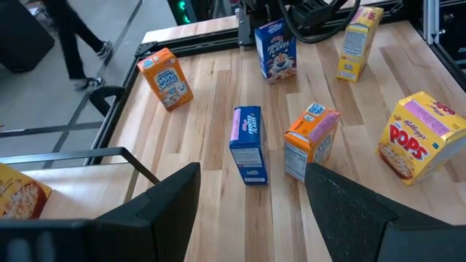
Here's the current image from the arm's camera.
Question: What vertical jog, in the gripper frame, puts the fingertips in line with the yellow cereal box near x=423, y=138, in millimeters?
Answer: 50 mm down

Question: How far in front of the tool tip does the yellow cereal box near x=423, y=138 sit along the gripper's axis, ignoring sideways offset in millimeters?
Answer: ~173 mm

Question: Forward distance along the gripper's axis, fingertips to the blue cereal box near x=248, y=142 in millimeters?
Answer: ~193 mm

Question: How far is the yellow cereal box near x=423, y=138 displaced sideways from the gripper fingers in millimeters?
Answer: 223 mm right

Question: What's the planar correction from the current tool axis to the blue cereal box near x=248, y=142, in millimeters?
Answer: 8 mm right, 62 mm down

